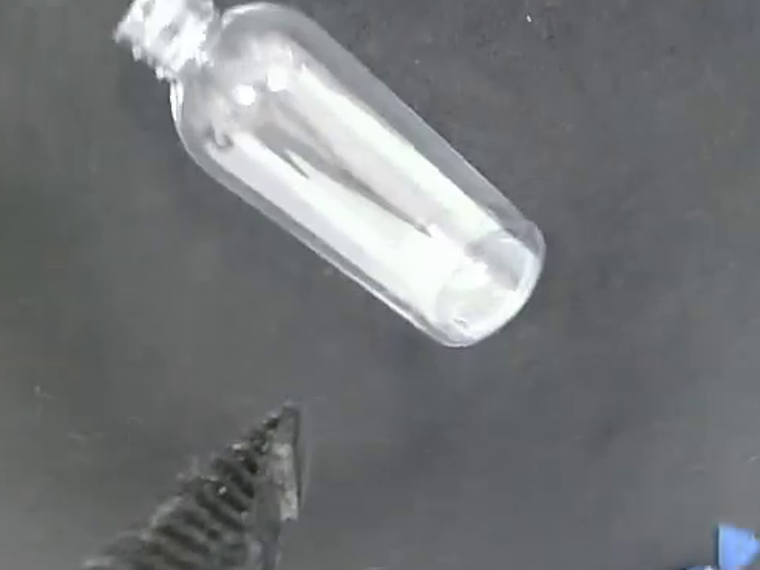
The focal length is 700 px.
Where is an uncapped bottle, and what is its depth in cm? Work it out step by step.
Position in the image: (345, 181)
Opposite edges: (269, 218), (385, 87)
Size in pixels = √((385 - 269)² + (218 - 87)²) = 175 px
Physical size ≈ 4.9 cm
Distance from the camera = focal length × physical size / size in pixels = 700 × 4.9 / 175 = 19.6 cm
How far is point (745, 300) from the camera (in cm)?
26.5
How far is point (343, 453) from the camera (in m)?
0.260
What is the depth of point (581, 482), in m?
0.296
